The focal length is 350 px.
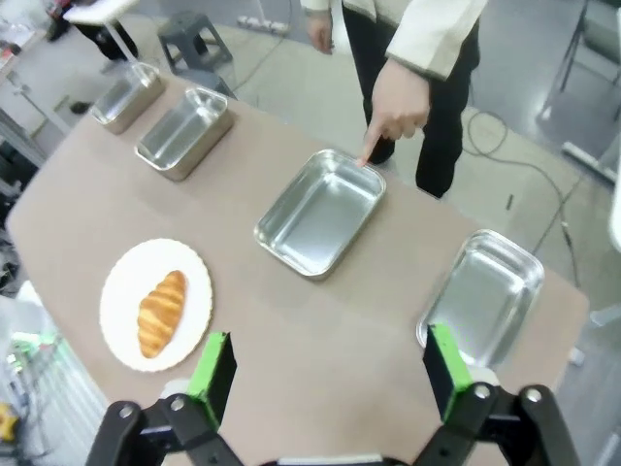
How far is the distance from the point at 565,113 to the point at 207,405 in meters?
2.23

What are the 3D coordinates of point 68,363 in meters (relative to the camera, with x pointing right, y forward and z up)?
(-0.594, 0.672, -0.301)

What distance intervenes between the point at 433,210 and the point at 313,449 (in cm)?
39.4

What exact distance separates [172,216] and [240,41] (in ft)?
7.05

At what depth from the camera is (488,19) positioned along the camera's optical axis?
1.91m

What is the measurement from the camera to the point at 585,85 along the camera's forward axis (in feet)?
5.21

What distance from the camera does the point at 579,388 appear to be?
102.2 cm

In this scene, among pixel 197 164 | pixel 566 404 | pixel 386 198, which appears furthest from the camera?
pixel 566 404

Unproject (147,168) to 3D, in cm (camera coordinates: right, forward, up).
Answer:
(-33.6, 65.6, 14.9)

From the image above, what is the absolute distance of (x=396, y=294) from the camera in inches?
19.03

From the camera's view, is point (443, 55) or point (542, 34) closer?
point (443, 55)

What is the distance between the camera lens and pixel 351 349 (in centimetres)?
46.5

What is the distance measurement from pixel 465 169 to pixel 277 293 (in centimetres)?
133.6

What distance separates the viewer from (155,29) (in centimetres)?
253.7

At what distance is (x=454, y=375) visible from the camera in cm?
9.9

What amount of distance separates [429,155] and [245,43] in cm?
171.6

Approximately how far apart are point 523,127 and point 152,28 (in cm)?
308.2

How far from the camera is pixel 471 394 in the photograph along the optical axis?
0.288 ft

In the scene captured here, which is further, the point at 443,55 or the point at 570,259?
the point at 570,259

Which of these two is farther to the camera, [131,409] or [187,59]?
[187,59]

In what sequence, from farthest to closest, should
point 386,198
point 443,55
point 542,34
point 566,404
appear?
point 542,34 → point 566,404 → point 386,198 → point 443,55

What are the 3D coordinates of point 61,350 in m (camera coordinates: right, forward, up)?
(-0.625, 0.686, -0.276)

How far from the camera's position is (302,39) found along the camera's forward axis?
6.820 ft
